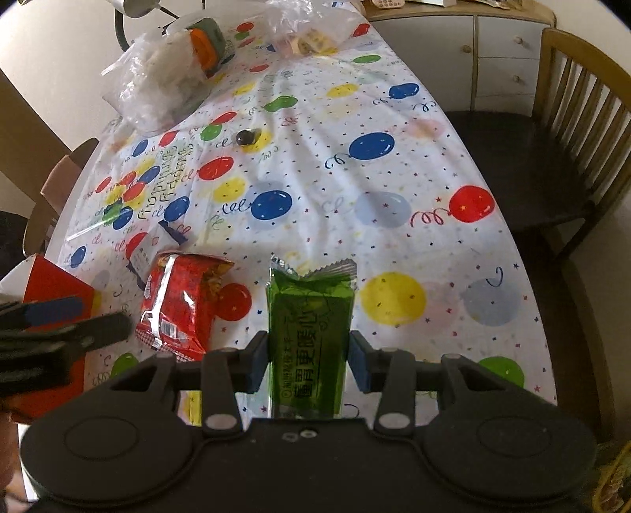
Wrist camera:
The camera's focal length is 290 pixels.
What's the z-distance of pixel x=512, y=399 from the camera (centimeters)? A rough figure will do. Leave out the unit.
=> 6
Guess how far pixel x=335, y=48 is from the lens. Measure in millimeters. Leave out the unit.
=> 415
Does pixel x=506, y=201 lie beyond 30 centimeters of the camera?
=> yes
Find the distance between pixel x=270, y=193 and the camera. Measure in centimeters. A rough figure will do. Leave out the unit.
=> 29
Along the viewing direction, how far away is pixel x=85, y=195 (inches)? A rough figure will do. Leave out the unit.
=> 18
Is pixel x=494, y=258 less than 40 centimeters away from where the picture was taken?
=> yes
